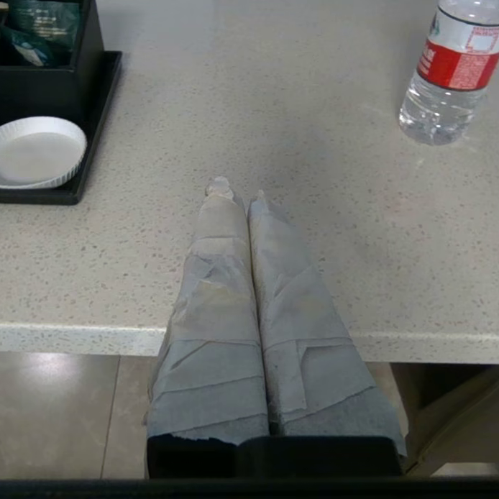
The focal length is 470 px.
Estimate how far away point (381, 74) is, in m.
0.517
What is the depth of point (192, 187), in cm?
40.9
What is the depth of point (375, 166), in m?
0.423
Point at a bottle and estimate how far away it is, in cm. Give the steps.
Position in the image: (479, 8)
Edge pixels: (426, 41), (494, 68)
Apparent size = sqrt((494 - 426)**2 + (68 - 41)**2) = 73 px
Physical size ~ 6.0 cm
Distance from the camera = focal length * physical size / apparent size = 470 * 6.0 / 73 = 38.6 cm
